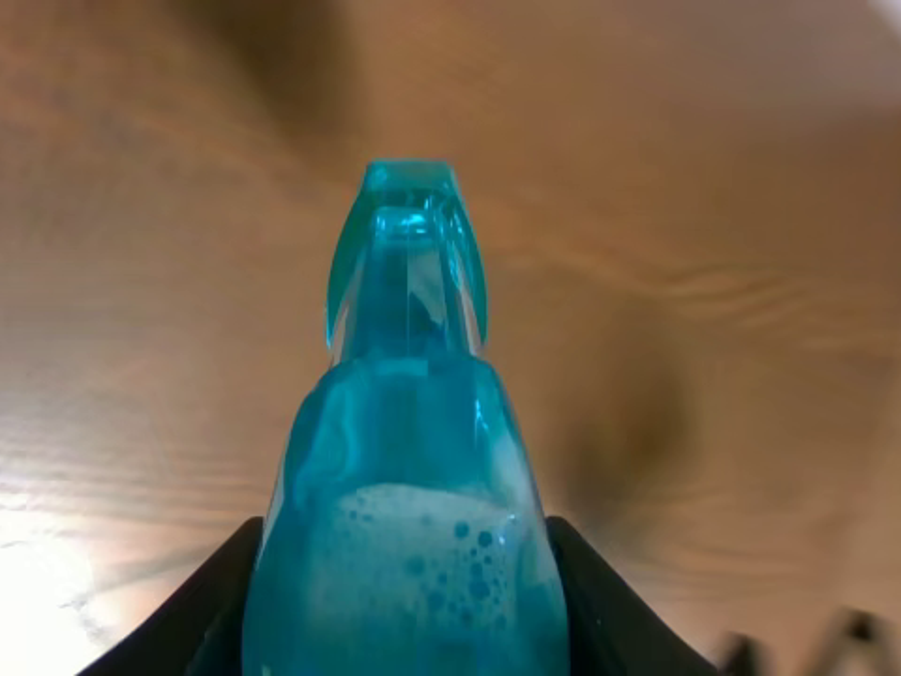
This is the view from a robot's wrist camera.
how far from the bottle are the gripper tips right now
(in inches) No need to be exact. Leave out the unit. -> 1
